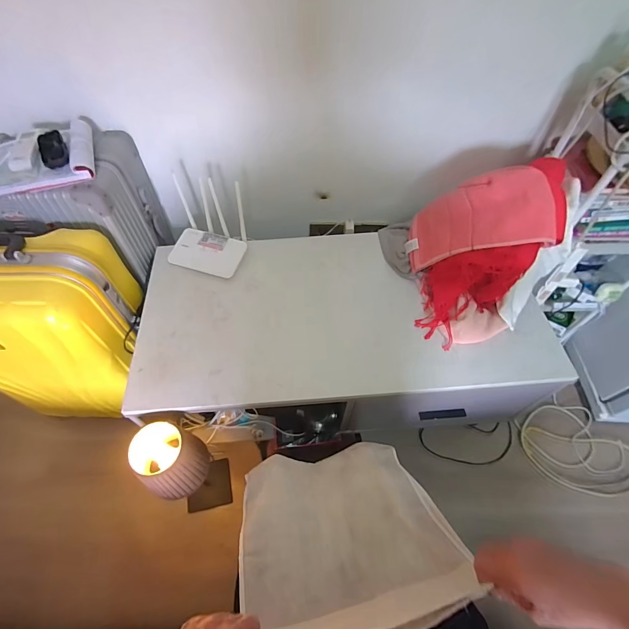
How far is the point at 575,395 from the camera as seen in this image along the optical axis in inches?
53.85

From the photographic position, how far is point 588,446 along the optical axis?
118.8cm

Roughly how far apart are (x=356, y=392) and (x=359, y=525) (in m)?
0.245

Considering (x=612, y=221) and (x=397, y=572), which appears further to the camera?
(x=612, y=221)

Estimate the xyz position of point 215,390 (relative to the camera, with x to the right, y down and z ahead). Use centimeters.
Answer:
(-22.4, 17.2, 75.6)

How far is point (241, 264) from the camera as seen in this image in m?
0.953

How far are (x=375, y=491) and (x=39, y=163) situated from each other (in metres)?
0.972

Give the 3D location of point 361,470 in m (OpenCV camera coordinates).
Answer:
(0.087, 0.298, 0.650)

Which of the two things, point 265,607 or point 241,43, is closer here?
point 265,607

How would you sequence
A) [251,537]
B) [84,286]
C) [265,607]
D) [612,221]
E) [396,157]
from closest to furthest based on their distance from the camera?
[265,607] → [251,537] → [84,286] → [612,221] → [396,157]

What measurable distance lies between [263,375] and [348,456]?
24.9 cm

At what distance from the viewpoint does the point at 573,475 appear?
110.9cm

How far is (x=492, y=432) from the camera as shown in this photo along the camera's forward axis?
1.202m

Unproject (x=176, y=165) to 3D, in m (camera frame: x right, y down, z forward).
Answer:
(-0.389, -0.413, 0.962)

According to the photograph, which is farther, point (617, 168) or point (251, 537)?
point (617, 168)

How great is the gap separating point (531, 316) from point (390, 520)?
2.087 feet

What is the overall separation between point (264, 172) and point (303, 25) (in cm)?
36.2

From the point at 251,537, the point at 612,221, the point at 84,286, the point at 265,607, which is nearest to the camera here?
the point at 265,607

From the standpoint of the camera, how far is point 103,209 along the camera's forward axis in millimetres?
770

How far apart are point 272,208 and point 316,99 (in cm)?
32.3

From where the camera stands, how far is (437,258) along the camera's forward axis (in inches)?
33.30

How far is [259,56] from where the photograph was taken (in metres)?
0.910

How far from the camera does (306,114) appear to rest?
1.000m
